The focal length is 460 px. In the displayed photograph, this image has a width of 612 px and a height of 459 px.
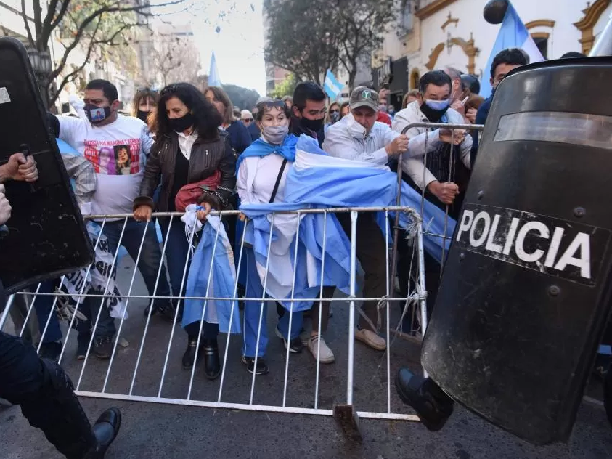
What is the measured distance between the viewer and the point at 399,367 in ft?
10.5

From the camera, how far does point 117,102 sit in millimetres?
3593

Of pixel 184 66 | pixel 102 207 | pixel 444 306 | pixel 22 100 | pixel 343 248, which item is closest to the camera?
pixel 444 306

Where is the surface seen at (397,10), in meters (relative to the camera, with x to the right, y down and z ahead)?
(4.12, -9.88, 20.88)

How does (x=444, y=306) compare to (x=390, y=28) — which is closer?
(x=444, y=306)

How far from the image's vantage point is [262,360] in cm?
313

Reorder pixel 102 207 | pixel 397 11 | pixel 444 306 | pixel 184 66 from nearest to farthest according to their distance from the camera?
1. pixel 444 306
2. pixel 102 207
3. pixel 397 11
4. pixel 184 66

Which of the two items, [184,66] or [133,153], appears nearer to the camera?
[133,153]

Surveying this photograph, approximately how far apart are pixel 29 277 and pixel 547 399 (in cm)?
217

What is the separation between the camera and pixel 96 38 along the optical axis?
12.1 meters

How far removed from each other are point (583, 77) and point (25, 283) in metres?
2.28

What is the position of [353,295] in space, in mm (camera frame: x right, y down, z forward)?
(242, 339, 2388)

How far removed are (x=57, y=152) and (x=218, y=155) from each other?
51.9 inches

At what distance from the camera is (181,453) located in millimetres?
2409

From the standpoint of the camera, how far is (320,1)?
21.5 meters

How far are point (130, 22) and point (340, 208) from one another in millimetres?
10872

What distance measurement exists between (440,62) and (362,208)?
1694cm

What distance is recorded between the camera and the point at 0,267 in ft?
6.88

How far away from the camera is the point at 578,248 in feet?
3.93

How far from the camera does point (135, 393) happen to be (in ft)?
9.75

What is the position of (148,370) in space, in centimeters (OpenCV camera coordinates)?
(-113, 101, 326)

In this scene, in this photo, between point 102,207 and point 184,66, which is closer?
point 102,207

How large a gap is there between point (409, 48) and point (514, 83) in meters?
21.1
